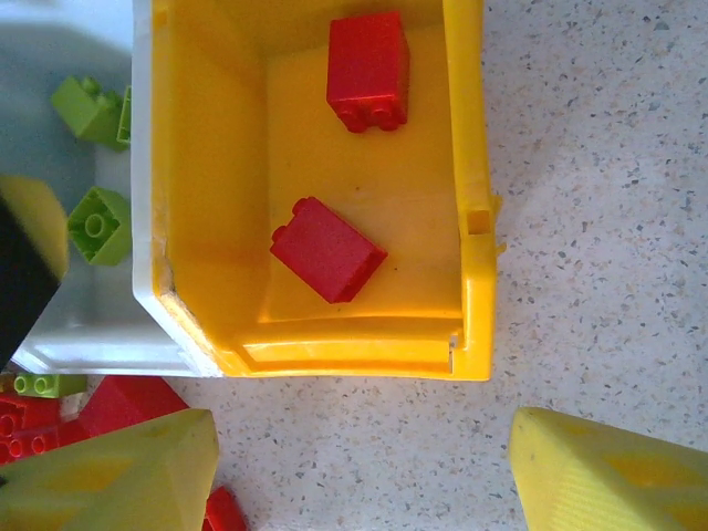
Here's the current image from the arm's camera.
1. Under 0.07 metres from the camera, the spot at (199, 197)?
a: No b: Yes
a
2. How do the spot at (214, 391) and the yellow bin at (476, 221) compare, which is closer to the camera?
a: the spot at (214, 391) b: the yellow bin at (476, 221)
b
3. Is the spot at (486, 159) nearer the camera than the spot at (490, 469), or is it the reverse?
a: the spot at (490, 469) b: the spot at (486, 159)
b
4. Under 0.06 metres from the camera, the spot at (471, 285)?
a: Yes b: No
b
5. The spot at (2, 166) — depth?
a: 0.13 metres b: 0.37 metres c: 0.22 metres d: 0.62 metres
c
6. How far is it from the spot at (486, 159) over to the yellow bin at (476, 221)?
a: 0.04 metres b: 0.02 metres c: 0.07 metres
b
